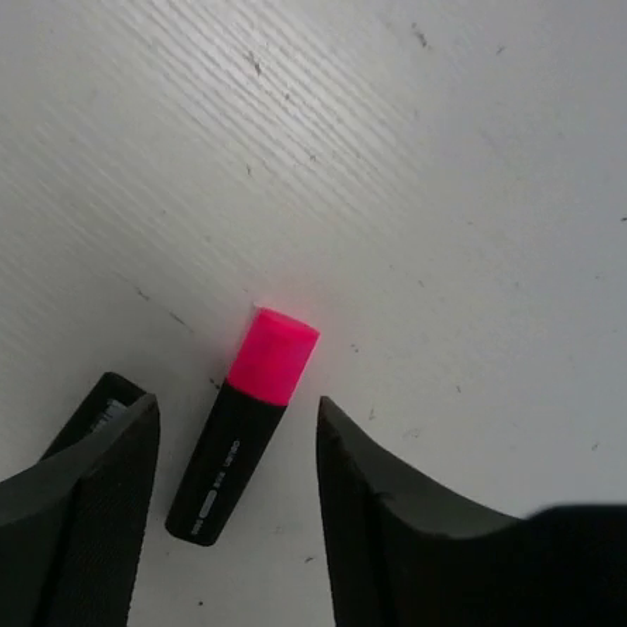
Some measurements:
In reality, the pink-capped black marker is 0.026 meters wide.
